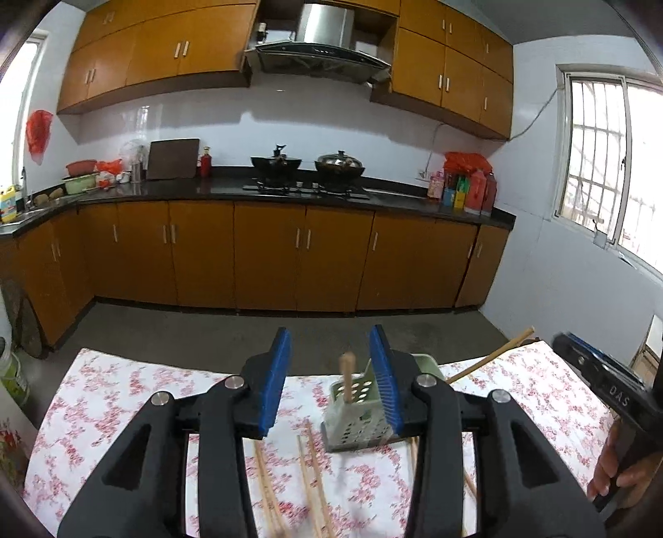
**Question:** Tell me the distance from the camera to the pale green perforated utensil holder.
**Answer:** 0.8 feet

**Question:** Give the pixel coordinates of the grey floor.
**Answer:** 207,335

